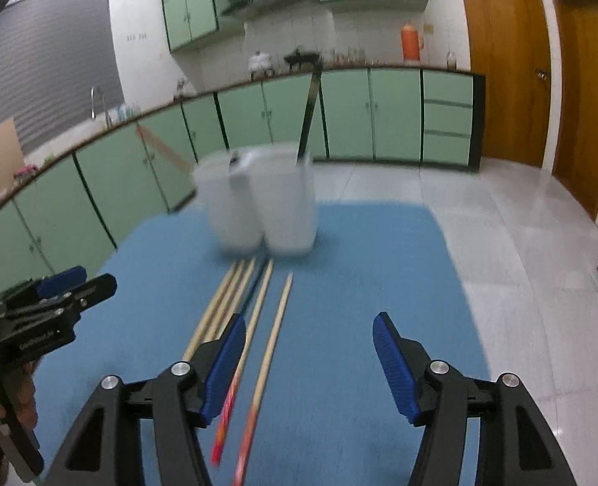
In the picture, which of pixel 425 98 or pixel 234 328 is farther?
pixel 425 98

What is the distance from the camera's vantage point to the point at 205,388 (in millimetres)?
66

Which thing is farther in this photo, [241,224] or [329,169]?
[329,169]

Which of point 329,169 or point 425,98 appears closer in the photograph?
point 425,98

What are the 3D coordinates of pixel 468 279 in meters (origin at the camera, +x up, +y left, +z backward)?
(-0.143, -0.669, -0.861)

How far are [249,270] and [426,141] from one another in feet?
5.939

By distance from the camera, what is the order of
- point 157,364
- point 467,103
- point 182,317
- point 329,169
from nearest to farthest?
1. point 157,364
2. point 182,317
3. point 467,103
4. point 329,169

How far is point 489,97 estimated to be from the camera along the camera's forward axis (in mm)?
1564

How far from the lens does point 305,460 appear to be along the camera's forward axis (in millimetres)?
139

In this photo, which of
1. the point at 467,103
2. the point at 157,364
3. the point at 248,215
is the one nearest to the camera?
the point at 157,364

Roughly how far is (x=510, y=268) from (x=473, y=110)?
3.888 feet

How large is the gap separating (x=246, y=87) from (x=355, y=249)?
2042 mm

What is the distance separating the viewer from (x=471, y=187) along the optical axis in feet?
4.731

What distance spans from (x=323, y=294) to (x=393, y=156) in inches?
71.57

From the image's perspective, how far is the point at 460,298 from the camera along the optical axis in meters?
0.231

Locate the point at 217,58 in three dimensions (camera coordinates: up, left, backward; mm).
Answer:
(2007, 900, -2185)

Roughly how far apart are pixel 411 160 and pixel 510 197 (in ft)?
2.606

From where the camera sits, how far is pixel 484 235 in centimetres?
105.1

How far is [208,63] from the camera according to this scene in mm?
2249

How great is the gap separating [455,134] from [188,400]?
2.016 metres

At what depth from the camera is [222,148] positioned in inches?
85.65

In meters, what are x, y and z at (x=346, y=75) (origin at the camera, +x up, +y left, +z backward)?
(1.190, -0.325, -1.535)

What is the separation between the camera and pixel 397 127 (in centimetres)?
164.8
